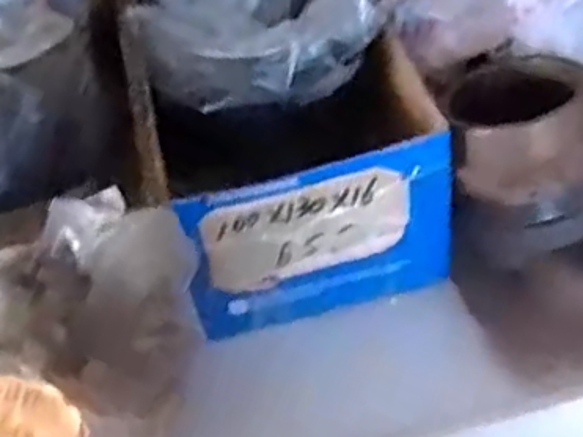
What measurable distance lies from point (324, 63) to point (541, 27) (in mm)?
115

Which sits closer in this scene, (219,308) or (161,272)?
(161,272)

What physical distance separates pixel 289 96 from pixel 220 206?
0.083 m

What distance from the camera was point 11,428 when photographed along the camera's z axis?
334 millimetres

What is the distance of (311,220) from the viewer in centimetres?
42.4

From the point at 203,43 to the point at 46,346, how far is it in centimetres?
18.2

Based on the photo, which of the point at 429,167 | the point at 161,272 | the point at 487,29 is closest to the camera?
the point at 161,272

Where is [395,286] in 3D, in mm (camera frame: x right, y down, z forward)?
(53, 35, 472)

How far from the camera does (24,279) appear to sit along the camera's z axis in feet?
1.256

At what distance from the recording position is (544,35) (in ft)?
1.552

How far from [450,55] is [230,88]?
4.84 inches

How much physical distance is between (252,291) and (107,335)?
9.2cm

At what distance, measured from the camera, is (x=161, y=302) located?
1.266 ft

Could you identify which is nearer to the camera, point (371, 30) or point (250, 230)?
point (250, 230)

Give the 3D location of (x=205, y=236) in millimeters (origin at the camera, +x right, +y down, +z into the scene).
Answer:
(-39, 8, 417)

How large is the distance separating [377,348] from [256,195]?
125 mm

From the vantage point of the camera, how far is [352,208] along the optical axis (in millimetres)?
426

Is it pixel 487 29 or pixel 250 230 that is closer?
pixel 250 230

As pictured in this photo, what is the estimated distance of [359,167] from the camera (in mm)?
412

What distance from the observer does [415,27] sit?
1.607ft

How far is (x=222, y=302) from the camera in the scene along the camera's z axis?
453 mm

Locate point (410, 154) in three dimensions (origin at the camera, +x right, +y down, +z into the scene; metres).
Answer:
(0.054, -0.029, 0.417)

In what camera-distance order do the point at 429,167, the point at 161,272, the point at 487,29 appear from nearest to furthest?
the point at 161,272, the point at 429,167, the point at 487,29
